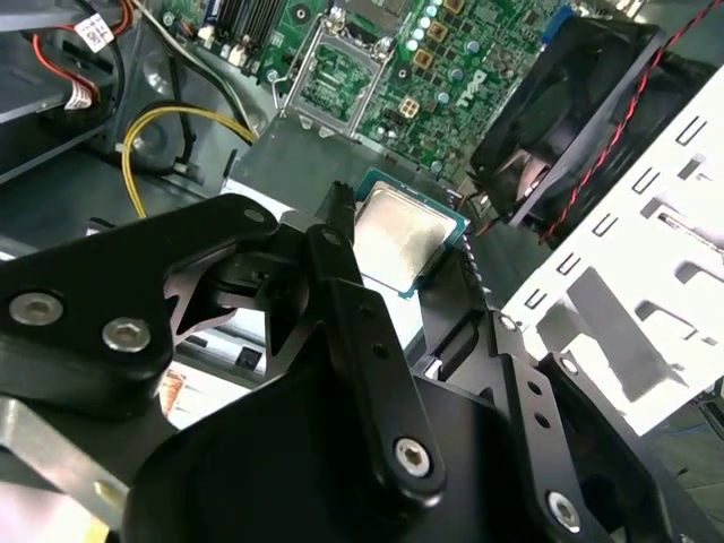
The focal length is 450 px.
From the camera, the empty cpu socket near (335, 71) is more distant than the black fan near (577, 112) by 99 mm.
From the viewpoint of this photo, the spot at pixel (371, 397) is 70 mm away.
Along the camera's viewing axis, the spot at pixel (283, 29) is 288 mm out.
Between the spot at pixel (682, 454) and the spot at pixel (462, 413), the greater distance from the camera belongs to the spot at pixel (682, 454).
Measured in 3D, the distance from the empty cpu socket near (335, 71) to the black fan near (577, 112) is 164 mm.
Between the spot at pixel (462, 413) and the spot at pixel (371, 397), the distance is 26 mm.
